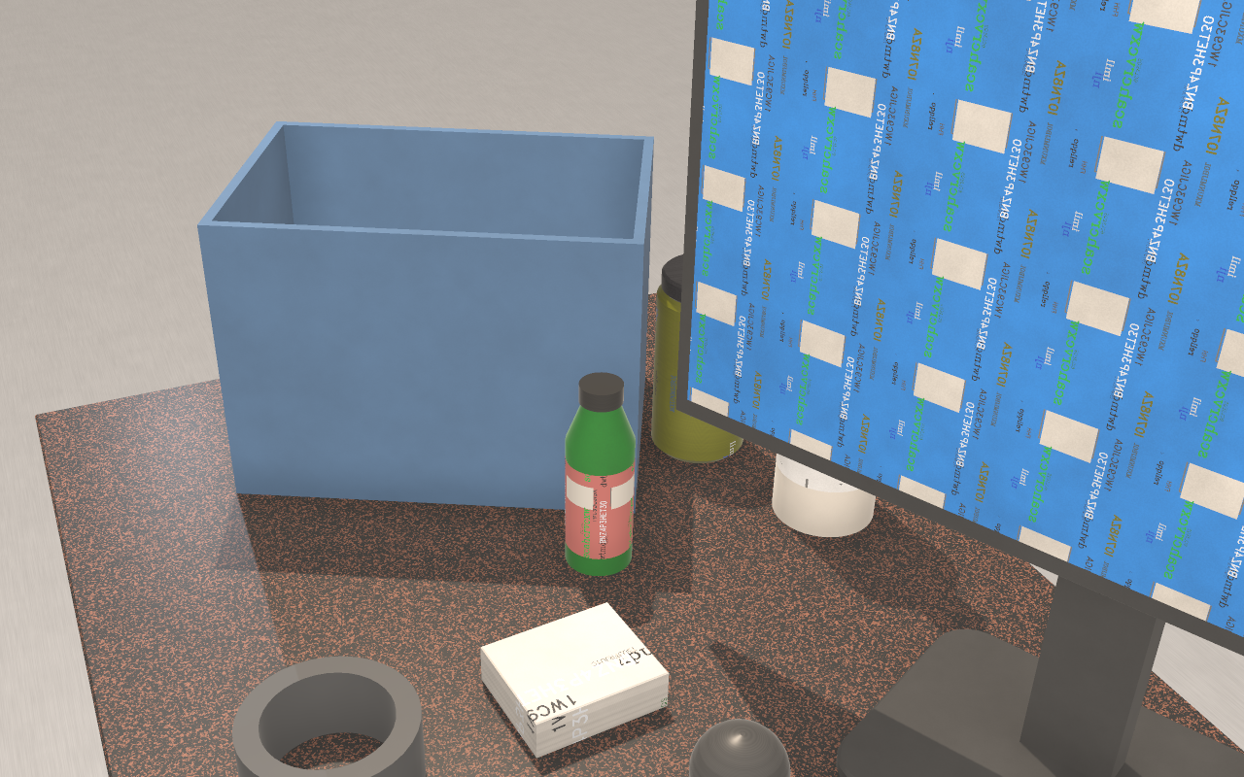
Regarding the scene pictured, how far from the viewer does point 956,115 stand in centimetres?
68.3

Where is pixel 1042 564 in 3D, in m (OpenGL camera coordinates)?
(0.229, -0.096, -0.757)

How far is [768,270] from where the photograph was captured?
797mm

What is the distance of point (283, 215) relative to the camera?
1.109m

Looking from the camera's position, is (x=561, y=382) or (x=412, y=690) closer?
(x=412, y=690)

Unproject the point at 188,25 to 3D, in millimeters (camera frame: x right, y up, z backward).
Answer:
(-1437, 1202, -4604)

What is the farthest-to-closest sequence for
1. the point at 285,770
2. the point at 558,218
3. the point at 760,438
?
1. the point at 558,218
2. the point at 760,438
3. the point at 285,770

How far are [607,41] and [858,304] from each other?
155.65 inches

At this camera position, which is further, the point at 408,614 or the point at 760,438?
the point at 408,614

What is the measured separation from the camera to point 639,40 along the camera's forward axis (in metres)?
4.578

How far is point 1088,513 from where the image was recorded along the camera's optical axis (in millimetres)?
725

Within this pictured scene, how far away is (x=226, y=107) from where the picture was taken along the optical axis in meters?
3.945

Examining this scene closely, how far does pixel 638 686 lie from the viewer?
2.751 ft

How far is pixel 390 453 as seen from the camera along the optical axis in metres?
1.019

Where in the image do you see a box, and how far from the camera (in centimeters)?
[573,678], 84.1 centimeters

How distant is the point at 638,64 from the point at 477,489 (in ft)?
11.502

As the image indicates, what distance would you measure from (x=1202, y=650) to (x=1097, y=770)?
4.581 feet

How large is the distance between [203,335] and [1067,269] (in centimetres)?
237.8
